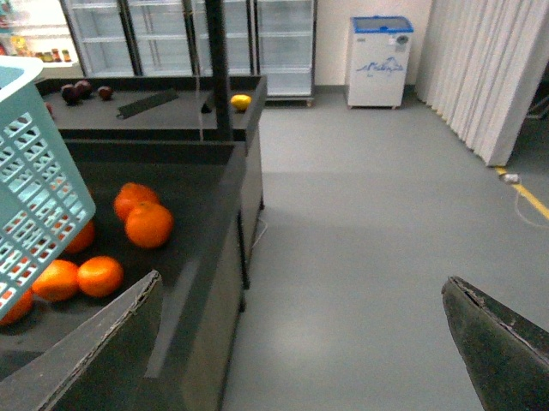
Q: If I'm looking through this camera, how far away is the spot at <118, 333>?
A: ~3.0 inches
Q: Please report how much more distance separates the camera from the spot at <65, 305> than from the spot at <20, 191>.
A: ~10.1 inches
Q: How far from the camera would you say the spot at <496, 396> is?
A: ~3.1 inches
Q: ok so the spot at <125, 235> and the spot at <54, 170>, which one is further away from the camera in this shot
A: The spot at <125, 235>
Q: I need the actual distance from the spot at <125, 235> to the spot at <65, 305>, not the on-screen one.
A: ~7.7 inches
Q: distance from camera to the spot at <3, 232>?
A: ~12.6 inches
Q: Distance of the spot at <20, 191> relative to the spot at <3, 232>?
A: ~1.6 inches
